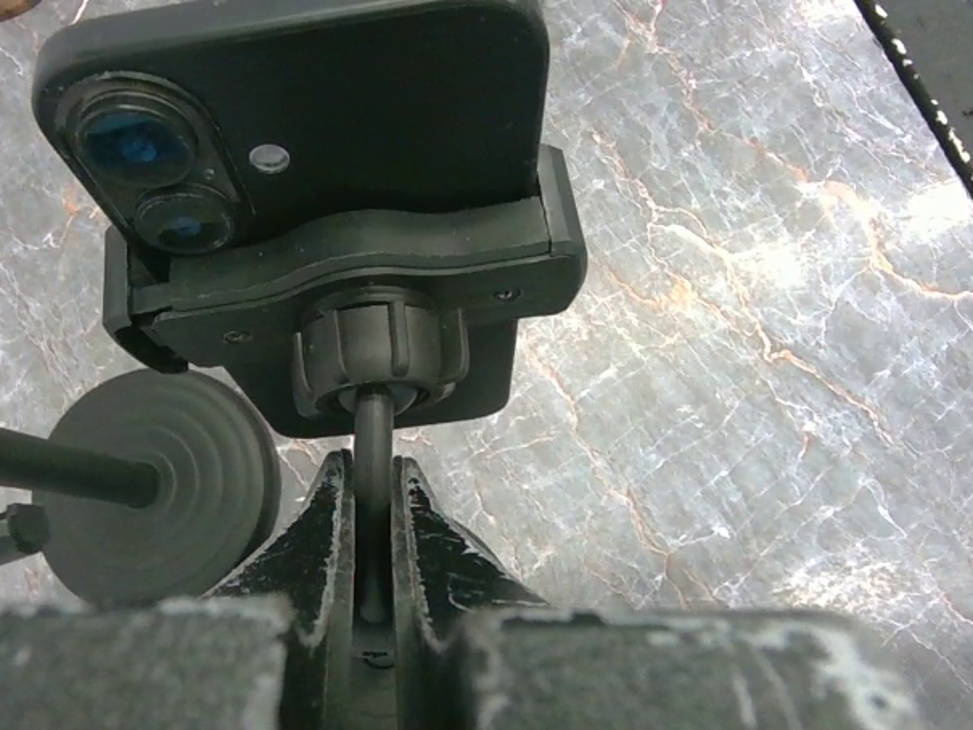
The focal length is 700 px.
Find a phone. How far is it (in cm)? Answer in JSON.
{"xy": [248, 116], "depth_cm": 9.0}
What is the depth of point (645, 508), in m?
0.29
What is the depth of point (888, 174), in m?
0.32
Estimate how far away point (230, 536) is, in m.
0.30
